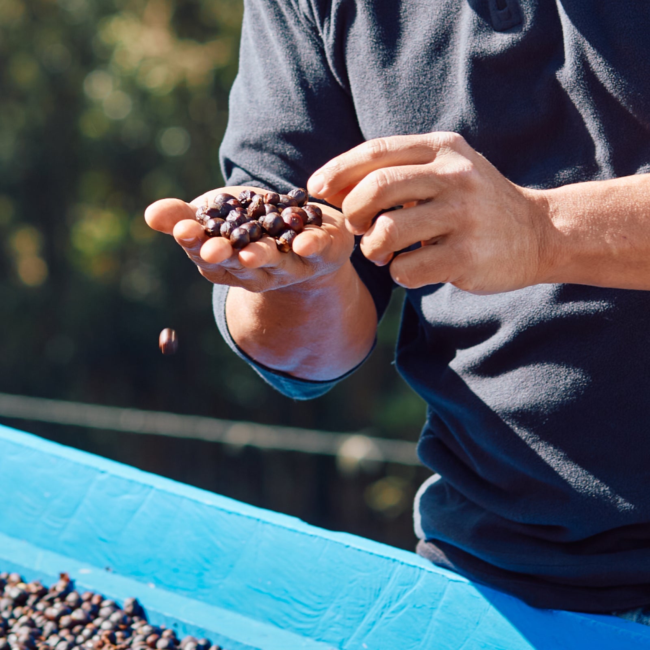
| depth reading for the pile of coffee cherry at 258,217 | 655 millimetres |
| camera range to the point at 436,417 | 802 millimetres |
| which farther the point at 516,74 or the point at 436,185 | the point at 516,74 |
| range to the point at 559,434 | 715 millimetres |
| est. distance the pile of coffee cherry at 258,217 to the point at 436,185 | 119 millimetres |
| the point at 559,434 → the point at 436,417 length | 112 millimetres |
